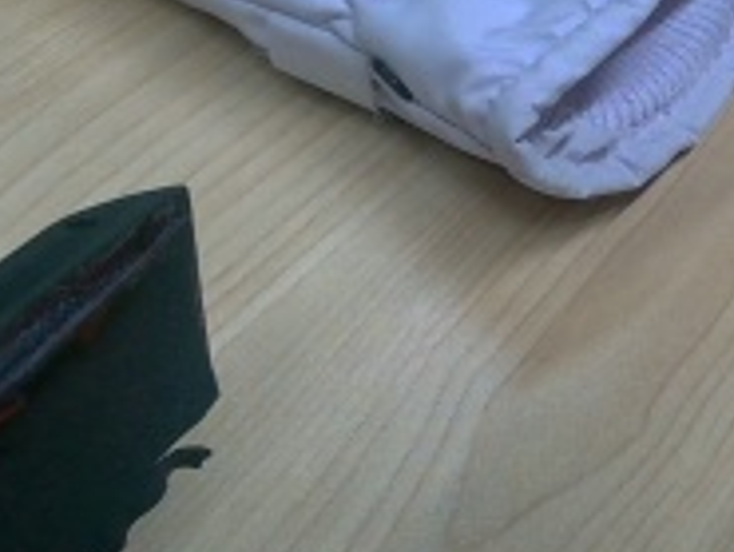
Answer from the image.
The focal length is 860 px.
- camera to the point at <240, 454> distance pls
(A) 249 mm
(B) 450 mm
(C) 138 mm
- C
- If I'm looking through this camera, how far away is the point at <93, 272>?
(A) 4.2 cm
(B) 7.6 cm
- B
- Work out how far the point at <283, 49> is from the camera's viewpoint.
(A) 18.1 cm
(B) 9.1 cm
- A
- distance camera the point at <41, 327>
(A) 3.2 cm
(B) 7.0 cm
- B
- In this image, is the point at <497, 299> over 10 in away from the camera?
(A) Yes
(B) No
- B
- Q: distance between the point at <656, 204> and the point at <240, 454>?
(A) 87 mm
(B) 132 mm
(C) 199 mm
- A
